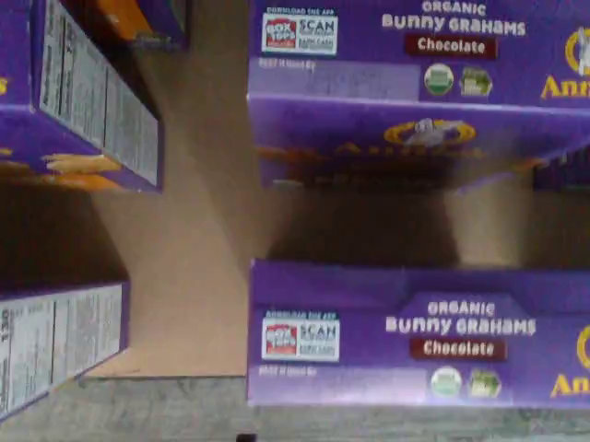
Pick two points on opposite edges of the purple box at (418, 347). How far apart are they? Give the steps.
Actual size ≈ 4.3 cm
Endpoints: (418, 405), (419, 269)
Apparent size = √((419 - 418)² + (405 - 269)²) = 136 px
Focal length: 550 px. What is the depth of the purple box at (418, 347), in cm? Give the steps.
Depth = focal length × actual size / apparent size = 550 × 4.3 / 136 = 17.4 cm
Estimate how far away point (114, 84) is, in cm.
26.8
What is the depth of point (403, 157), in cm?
26.3
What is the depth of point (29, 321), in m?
0.22
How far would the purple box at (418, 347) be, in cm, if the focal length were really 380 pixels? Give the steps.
Depth = focal length × actual size / apparent size = 380 × 4.3 / 136 = 12.0 cm
